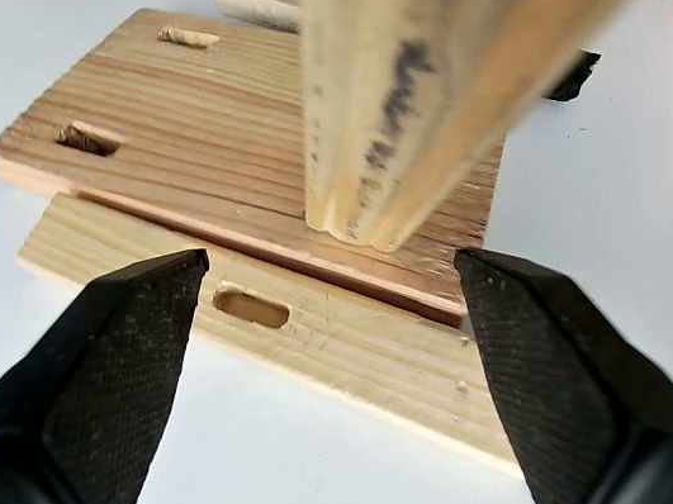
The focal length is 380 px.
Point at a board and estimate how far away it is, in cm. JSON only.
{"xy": [411, 367], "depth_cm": 13.2}
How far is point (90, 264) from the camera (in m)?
0.16
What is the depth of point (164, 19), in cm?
23.5
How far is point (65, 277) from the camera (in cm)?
15.9
